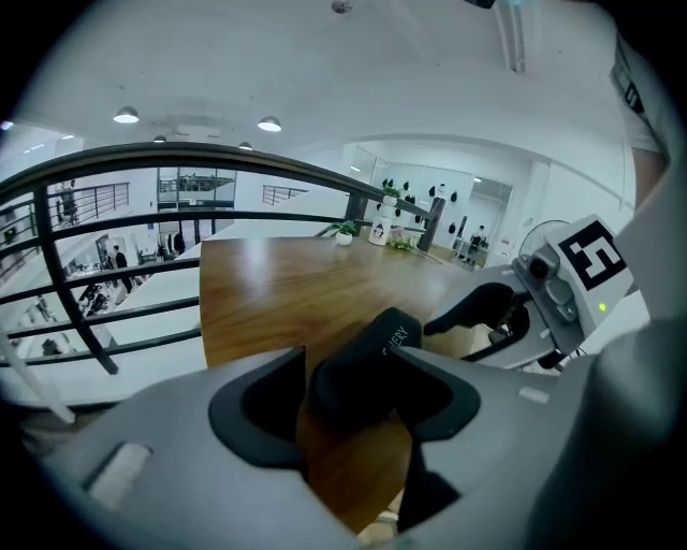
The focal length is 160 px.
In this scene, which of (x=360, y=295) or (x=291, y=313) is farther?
(x=360, y=295)

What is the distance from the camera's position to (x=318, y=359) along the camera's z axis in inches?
6.51

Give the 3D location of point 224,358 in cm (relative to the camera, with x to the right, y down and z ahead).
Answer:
(-12.6, 9.1, 13.1)

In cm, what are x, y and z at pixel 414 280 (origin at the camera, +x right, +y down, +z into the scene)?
(20.1, 3.1, 45.3)

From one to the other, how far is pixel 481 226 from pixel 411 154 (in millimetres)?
3145

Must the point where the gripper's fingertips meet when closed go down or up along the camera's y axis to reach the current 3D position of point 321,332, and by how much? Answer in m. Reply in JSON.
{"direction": "down", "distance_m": 0.029}

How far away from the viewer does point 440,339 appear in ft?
0.753

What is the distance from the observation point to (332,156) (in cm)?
350.2

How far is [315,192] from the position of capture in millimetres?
2275

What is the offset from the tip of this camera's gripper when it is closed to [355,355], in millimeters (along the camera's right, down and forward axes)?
(-1, 10, 2)

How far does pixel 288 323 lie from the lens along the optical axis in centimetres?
20.5

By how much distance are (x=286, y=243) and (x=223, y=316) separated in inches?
14.01

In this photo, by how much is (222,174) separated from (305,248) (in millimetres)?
7032

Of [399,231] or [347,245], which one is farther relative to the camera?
[399,231]

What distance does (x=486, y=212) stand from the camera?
396.4 cm

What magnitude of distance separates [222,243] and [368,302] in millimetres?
424

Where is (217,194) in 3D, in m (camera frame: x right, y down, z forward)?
(-5.045, -2.956, 4.981)

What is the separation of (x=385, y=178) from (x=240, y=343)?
5.421 metres

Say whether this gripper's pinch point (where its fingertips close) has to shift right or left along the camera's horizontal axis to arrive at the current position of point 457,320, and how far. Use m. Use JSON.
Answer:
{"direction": "right", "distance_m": 0.105}

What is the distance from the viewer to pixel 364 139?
2.615 m

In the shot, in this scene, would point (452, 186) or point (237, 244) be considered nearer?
point (237, 244)

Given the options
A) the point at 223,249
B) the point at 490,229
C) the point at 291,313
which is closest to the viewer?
the point at 291,313

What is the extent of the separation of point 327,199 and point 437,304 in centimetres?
231.3

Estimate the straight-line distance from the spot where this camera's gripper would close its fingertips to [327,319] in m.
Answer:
0.129

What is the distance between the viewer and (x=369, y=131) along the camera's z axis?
239.2cm

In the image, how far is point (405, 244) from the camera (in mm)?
803

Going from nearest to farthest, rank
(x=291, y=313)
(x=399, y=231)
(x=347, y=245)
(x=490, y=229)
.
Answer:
1. (x=291, y=313)
2. (x=347, y=245)
3. (x=399, y=231)
4. (x=490, y=229)
